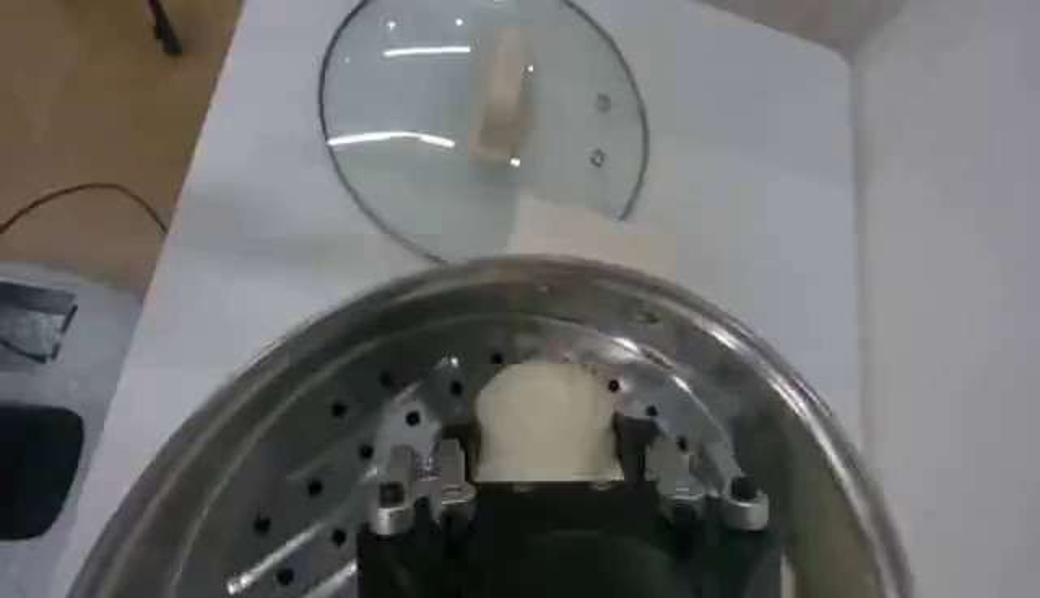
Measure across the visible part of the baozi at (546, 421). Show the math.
True size ~ 4.8 cm
Opposite edges: (479, 423), (613, 420)
Apparent size = sqrt((613 - 479)**2 + (423 - 420)**2) = 134 px
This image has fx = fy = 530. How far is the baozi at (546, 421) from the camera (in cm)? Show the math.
Distance from the camera = focal length * true size / apparent size = 530 * 4.8 / 134 = 19.0 cm
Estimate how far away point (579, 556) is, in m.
0.113
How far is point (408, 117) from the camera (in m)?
0.449
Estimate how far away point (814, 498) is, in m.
0.232
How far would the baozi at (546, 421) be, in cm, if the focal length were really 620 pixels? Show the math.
Distance from the camera = focal length * true size / apparent size = 620 * 4.8 / 134 = 22.2 cm
